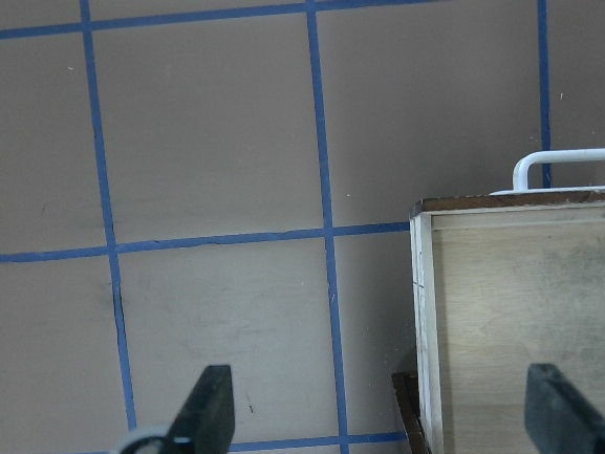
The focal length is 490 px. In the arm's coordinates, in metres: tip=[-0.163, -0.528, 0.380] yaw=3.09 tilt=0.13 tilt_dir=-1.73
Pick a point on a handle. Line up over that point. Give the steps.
Handle: at (522, 165)
Going straight down, the gripper lands at: (358, 258)
Gap right in the picture ≈ 0.126 m
Gap up in the picture ≈ 0.085 m
Picture right, in the arm's axes = (cos(yaw), sin(yaw)) = (cos(3.09), sin(3.09)) = (-0.999, 0.052)
Picture up, in the arm's axes = (-sin(yaw), cos(yaw)) = (-0.052, -0.999)
Move = gap right · picture right + gap up · picture up = 0.126 · (-0.999, 0.052) + 0.085 · (-0.052, -0.999) = (-0.130, -0.078) m
Goal = tip + move = (-0.163, -0.528) + (-0.130, -0.078) = (-0.293, -0.606) m
Length of the move = √((-0.130)² + (-0.078)²) = 0.152 m
Lined up to begin with (within 0.02 m)? 0.152 ≥ 0.02, so no
